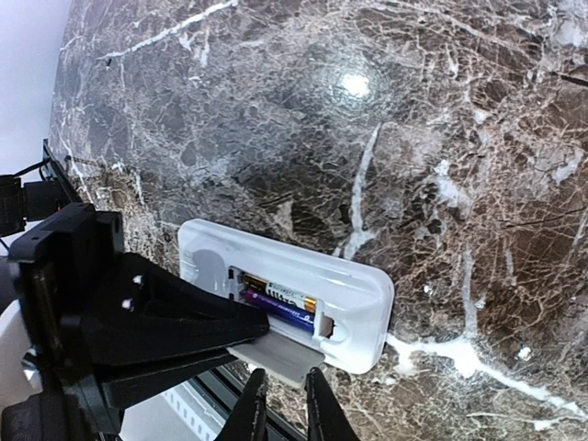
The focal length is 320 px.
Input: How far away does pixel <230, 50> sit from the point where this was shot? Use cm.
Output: 16.3 centimetres.
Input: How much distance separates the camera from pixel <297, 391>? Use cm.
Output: 7.6 centimetres.
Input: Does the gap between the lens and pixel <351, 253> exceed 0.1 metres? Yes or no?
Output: Yes.
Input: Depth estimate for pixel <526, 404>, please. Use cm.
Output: 9.0 centimetres.
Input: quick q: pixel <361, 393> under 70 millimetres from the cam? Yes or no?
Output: No.
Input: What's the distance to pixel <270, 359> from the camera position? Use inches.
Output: 5.0 inches.
